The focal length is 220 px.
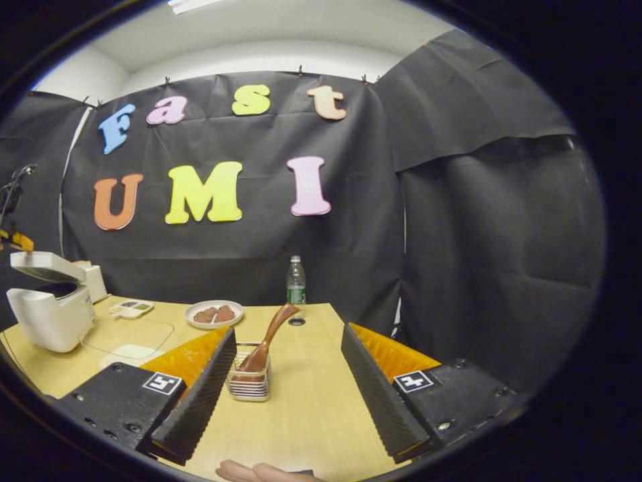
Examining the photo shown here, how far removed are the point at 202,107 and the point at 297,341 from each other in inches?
47.59

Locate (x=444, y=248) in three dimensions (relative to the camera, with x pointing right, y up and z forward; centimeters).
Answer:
(49.4, -3.0, 74.9)

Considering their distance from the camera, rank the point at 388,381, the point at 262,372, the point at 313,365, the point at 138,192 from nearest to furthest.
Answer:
1. the point at 388,381
2. the point at 262,372
3. the point at 313,365
4. the point at 138,192

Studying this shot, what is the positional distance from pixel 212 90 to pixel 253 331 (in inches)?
49.84

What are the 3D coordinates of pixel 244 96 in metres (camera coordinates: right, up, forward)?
(-0.340, 0.837, 0.798)

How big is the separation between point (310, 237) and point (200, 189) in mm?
533

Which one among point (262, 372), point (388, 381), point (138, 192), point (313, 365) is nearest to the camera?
point (388, 381)

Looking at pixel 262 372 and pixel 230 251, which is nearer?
pixel 262 372

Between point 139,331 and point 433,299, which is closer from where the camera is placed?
point 139,331

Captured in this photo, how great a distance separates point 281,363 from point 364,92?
1428 millimetres

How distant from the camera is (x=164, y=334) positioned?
427 millimetres

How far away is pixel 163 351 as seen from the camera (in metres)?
0.346

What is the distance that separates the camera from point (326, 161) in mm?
893

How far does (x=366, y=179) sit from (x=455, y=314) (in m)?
0.752

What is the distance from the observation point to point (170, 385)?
0.167ft

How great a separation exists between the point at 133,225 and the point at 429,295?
1.356 m

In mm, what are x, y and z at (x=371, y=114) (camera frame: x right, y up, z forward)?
(305, 763, 942)

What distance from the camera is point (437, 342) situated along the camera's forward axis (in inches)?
28.38

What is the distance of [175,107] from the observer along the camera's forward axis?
700mm

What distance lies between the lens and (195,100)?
2.402ft

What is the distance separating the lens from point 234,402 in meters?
0.242

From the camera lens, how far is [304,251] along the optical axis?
0.889 m
